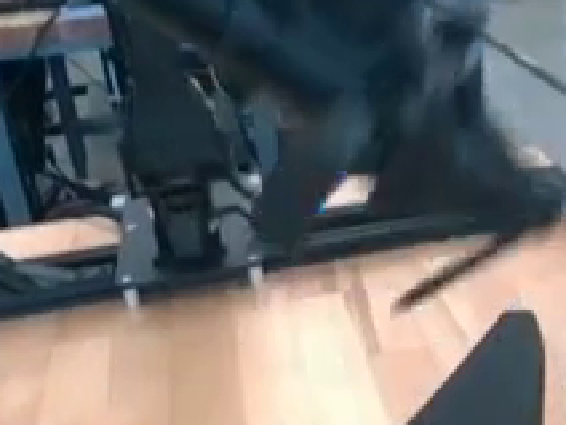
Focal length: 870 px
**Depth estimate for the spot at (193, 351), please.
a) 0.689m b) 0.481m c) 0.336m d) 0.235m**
a)

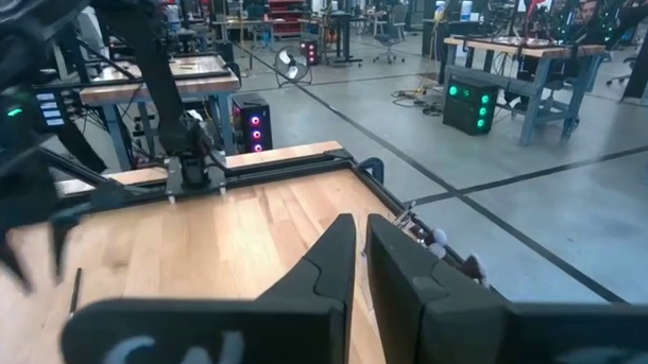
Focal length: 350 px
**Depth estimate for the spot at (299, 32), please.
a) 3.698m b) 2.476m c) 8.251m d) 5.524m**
d)

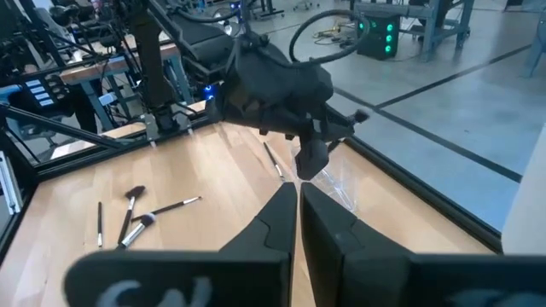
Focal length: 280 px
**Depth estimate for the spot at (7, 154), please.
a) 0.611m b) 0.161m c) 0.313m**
a)

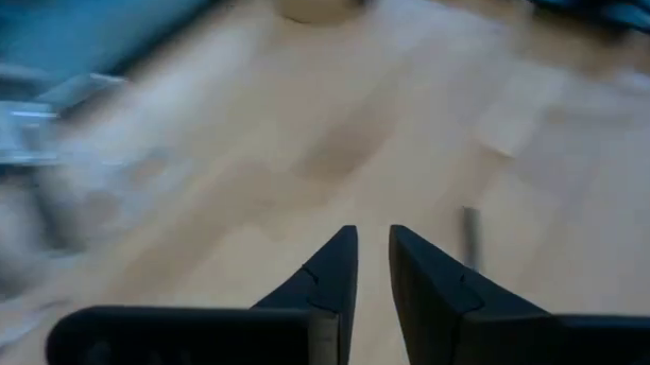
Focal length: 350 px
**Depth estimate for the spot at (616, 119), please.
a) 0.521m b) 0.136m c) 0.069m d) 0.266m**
d)

